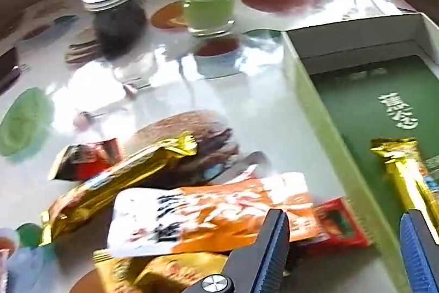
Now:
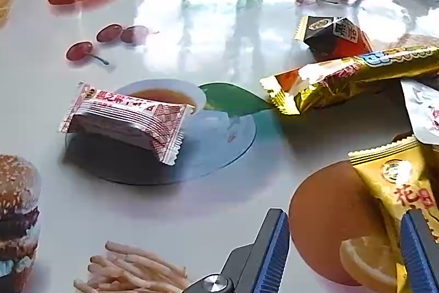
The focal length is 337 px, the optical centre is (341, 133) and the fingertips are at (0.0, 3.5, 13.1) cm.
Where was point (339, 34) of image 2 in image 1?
[77, 161]
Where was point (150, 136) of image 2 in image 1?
out of view
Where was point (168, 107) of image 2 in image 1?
out of view
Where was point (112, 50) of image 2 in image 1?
out of view
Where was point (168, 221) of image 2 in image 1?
out of view
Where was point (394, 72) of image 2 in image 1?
[119, 184]
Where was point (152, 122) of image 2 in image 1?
out of view
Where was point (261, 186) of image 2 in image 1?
out of view
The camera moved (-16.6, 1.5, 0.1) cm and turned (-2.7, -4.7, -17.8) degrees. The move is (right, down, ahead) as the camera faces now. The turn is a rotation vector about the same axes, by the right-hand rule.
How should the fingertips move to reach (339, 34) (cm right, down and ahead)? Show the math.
Match in image 1: (77, 161)
Lens distortion: too large to triangulate
Depth ~ 19.8 cm
Right of the camera ~ -0.1 cm
Down from the camera ~ -6.0 cm
From the fingertips = (right, down, depth) - fingertips = (-0.1, -6.0, 19.8) - (0.0, 3.5, 13.1) = (-0.1, -9.5, 6.7) cm
Between the fingers? no
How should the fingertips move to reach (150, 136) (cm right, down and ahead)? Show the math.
Match in image 1: out of view, so can't triangulate
Depth ~ 13.8 cm
Right of the camera ~ -8.9 cm
Down from the camera ~ 0.1 cm
From the fingertips = (right, down, depth) - fingertips = (-8.9, 0.1, 13.8) - (0.0, 3.5, 13.1) = (-8.9, -3.4, 0.7) cm
Between the fingers? no
